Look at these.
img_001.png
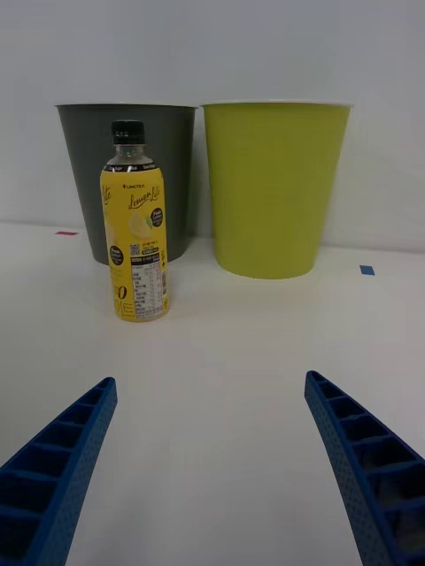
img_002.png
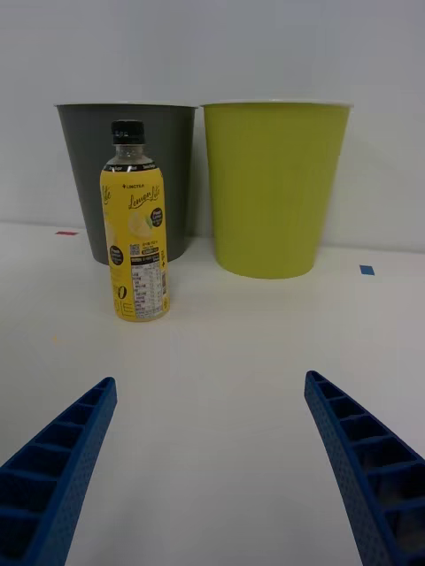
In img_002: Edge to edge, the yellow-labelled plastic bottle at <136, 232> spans 60 millimetres.
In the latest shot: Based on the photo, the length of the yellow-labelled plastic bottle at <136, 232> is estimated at 203 millimetres.
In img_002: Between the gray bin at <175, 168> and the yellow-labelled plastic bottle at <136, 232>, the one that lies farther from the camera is the gray bin.
